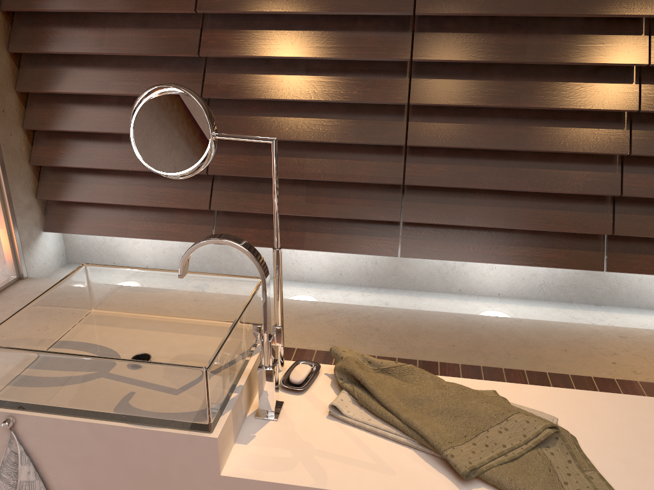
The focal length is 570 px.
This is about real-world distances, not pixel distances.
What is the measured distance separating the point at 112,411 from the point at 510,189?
7.07 ft

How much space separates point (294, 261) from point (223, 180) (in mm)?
598

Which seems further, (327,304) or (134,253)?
(134,253)

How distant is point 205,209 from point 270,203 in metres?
0.35

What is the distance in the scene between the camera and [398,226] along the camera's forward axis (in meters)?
2.87

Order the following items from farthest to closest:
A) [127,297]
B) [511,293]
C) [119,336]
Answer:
1. [511,293]
2. [127,297]
3. [119,336]

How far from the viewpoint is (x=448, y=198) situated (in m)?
2.76

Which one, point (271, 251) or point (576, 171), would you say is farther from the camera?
point (271, 251)

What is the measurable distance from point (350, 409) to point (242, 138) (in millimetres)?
553

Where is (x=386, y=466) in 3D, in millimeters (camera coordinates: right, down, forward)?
(102, 377, 963)

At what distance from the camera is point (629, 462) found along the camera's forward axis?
98 centimetres

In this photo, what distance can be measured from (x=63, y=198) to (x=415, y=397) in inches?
102

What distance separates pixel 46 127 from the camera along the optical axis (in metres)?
2.90

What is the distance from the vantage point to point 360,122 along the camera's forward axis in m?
2.68

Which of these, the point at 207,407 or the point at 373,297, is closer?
the point at 207,407

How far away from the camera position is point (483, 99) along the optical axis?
252cm

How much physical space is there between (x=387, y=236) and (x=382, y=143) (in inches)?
19.2

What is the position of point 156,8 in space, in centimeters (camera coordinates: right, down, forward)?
(-78, -108, 259)

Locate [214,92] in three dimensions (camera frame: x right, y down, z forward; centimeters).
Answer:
(-53, -73, 270)

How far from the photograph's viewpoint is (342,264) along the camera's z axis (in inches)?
123

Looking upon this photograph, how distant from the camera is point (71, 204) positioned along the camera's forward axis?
10.3ft

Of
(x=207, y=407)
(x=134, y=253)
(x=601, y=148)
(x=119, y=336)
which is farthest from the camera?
(x=134, y=253)

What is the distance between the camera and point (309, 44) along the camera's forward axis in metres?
2.57
